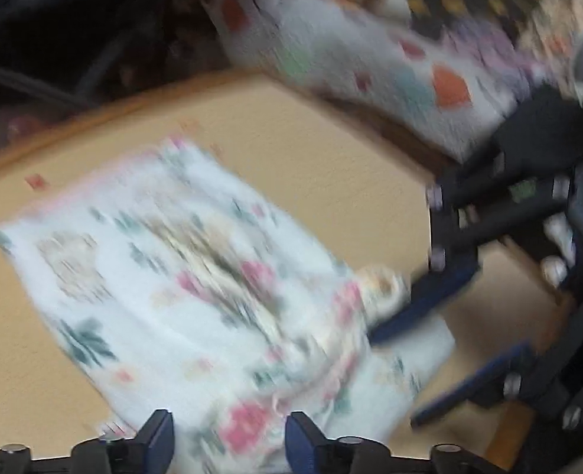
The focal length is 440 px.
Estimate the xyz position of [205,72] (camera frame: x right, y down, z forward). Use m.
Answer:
(-0.228, -0.471, 1.183)

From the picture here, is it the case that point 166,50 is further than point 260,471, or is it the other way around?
point 166,50

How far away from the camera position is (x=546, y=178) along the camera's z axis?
163 millimetres

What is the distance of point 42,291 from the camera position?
187 mm

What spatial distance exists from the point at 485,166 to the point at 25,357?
23.5 centimetres

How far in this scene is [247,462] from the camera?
0.158 m

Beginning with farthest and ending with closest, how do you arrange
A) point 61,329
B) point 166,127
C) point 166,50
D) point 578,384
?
point 166,50
point 166,127
point 61,329
point 578,384

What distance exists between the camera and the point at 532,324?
29.5cm

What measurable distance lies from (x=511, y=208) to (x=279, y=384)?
0.123 metres

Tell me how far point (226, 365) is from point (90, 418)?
2.71 inches

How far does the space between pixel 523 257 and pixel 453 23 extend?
37.68 inches

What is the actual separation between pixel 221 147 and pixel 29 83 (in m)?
0.435

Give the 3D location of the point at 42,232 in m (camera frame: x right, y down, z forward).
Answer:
(-0.132, -0.007, 0.212)

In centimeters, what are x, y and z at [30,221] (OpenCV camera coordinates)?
(-14.3, -1.3, 21.6)

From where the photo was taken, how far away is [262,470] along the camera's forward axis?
15.8cm

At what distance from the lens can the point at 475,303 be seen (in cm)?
29.3

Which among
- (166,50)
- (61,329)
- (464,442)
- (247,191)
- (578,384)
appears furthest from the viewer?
(166,50)

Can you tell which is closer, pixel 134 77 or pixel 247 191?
pixel 247 191

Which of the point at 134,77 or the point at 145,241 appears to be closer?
the point at 145,241

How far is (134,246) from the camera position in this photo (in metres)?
0.223

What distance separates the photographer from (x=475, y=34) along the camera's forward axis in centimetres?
103.6

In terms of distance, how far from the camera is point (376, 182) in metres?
0.360

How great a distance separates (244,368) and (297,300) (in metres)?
0.050
